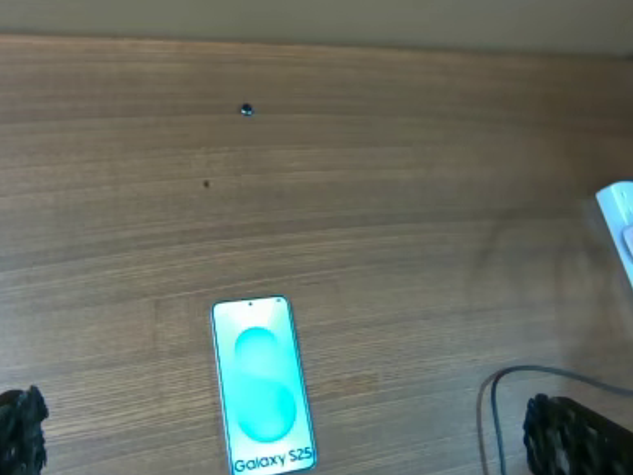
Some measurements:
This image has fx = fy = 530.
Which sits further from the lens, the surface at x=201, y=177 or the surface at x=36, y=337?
The surface at x=201, y=177.
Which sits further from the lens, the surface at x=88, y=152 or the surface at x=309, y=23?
The surface at x=309, y=23.
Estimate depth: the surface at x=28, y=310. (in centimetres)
41.1 cm.
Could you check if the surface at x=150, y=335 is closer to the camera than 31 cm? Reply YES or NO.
NO.
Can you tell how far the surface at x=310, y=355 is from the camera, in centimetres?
46.8 cm.
